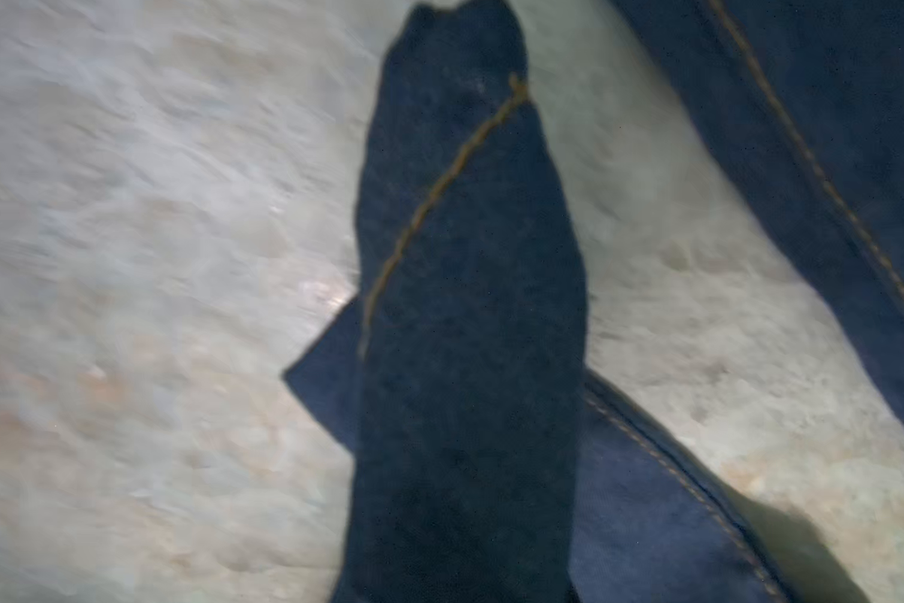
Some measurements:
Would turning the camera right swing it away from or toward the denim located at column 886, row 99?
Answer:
Toward.
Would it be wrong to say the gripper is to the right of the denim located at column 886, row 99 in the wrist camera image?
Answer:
Yes.
